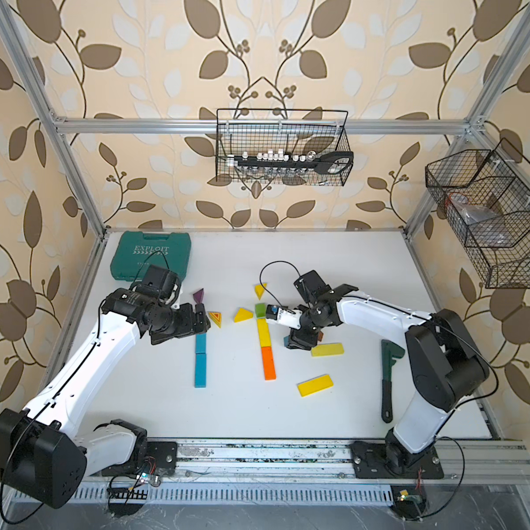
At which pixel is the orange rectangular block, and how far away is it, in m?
(268, 358), 0.905 m
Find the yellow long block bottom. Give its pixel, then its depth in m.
(309, 387), 0.861 m
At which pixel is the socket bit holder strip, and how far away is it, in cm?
(322, 163), 84.2 cm
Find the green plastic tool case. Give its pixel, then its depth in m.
(135, 253), 1.096 m
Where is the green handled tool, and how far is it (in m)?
(390, 353), 0.904 m
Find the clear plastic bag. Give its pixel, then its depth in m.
(470, 213), 0.741 m
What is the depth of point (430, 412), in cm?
54.0
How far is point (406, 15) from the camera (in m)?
0.75
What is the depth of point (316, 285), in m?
0.77
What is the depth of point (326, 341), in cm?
95.2
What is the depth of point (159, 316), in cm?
59.9
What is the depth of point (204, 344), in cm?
94.1
